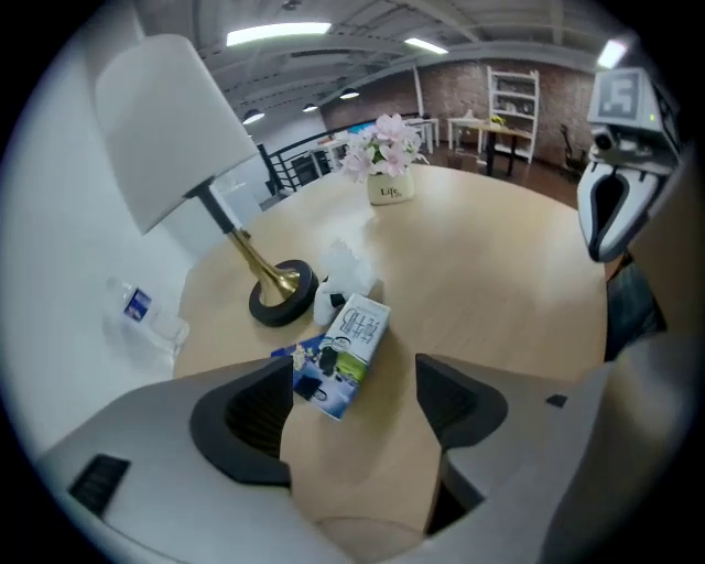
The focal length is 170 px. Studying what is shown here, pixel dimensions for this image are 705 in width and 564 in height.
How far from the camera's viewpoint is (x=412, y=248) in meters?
0.276

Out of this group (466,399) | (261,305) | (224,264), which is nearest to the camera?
(466,399)

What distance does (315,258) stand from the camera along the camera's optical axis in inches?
12.91

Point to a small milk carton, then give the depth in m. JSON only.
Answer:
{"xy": [351, 346], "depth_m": 0.150}

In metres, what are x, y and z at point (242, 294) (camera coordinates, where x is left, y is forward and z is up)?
(0.239, 0.319, -0.031)

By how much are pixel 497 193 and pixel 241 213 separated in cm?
174.5

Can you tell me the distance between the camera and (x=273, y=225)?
19.78 inches

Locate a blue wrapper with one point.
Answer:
(294, 357)

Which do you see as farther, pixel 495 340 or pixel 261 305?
pixel 261 305

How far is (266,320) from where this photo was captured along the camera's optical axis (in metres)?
0.233

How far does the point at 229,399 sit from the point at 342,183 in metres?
0.691

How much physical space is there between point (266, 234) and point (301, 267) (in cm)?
29.4

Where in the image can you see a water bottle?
(141, 313)

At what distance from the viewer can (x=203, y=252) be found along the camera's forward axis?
29.01 inches

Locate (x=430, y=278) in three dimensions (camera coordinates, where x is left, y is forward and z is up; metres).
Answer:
(-0.111, 0.229, 0.003)

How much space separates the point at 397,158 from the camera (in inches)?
10.74

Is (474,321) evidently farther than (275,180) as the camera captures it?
No

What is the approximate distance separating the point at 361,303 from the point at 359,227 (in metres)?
0.228

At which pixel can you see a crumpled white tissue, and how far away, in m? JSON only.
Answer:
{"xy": [349, 269], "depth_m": 0.207}

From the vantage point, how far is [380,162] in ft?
0.910

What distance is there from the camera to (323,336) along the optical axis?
0.666 ft
